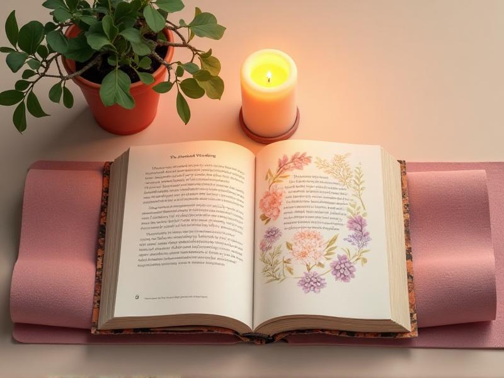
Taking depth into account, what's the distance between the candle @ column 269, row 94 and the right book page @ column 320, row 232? 0.170 m
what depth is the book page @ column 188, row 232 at 1.113 m
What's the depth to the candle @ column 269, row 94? 1.141 m
